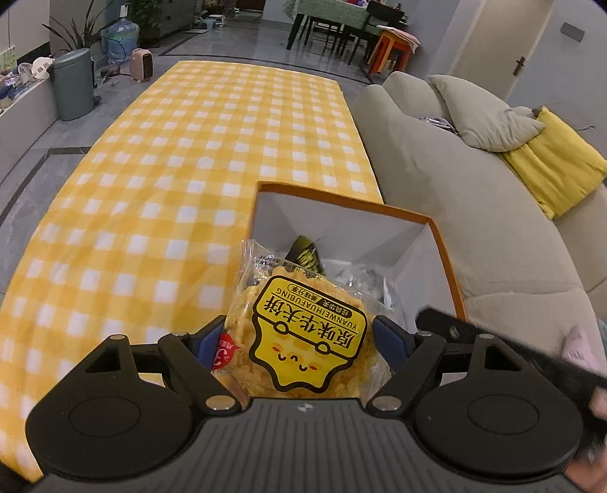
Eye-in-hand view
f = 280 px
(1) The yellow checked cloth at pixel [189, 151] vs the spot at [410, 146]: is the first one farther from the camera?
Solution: Nope.
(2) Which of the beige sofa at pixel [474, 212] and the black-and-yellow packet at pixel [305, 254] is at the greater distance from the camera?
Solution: Given the beige sofa at pixel [474, 212] and the black-and-yellow packet at pixel [305, 254], the farther one from the lens is the beige sofa.
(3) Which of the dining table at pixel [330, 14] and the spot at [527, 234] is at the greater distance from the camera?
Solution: Comparing how far the dining table at pixel [330, 14] and the spot at [527, 234] are from the camera, the farther is the dining table at pixel [330, 14].
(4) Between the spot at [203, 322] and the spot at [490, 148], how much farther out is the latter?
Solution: The spot at [490, 148] sits deeper in the scene than the spot at [203, 322], by 55.6 centimeters.
